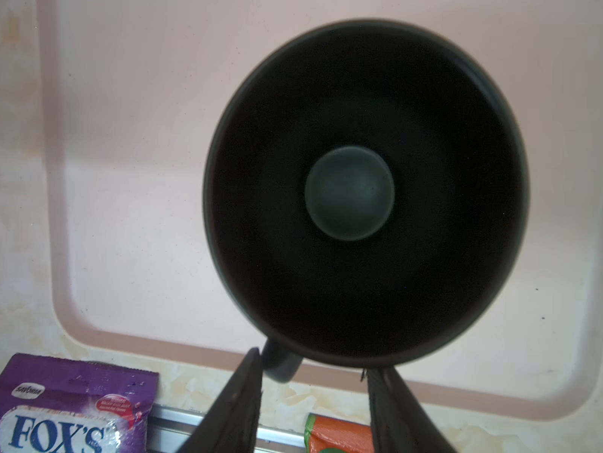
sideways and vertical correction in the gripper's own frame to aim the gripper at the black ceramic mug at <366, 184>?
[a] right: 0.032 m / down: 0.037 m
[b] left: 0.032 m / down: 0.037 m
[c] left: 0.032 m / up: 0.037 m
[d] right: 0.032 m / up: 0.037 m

d

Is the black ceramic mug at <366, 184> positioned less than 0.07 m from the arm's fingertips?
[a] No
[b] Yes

a

